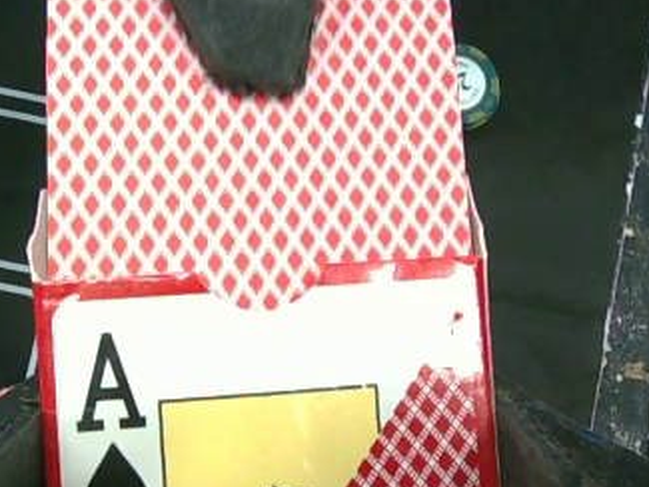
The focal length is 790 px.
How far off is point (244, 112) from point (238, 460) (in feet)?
0.16

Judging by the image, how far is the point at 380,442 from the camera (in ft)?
0.36

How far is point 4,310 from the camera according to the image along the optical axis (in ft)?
1.12

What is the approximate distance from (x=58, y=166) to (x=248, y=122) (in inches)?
1.11

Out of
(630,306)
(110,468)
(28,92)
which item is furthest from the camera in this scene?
(630,306)

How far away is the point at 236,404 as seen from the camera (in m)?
0.11

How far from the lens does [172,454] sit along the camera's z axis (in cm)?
10.4

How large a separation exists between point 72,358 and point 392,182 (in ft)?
0.17

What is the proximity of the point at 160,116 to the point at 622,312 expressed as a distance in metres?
0.32

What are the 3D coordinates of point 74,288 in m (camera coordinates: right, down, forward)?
(-0.034, 0.006, 0.106)

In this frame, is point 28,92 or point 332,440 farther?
point 28,92

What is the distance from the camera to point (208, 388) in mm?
106

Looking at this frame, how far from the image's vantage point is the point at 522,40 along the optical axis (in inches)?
15.54

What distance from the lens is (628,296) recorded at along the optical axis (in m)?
0.39

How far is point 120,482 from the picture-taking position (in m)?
0.10

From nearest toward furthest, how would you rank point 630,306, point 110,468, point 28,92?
point 110,468
point 28,92
point 630,306

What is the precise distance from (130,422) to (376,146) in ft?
0.17

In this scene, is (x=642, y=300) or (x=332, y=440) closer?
(x=332, y=440)

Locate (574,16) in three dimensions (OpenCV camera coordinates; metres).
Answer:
(0.124, -0.113, 0.400)

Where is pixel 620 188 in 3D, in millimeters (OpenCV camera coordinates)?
(144, -26, 388)

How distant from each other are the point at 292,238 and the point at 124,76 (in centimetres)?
3.5

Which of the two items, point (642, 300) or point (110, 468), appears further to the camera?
point (642, 300)

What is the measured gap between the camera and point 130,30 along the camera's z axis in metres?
0.12
